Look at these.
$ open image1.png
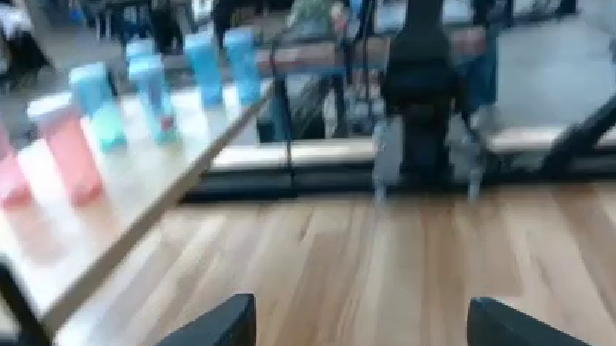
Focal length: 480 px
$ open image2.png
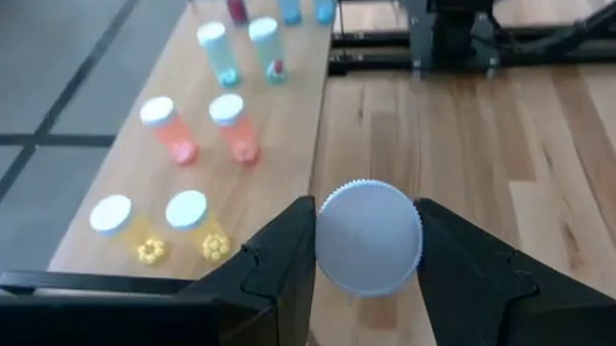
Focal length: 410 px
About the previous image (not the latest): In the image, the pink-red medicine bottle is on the left.
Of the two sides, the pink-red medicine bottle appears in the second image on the left.
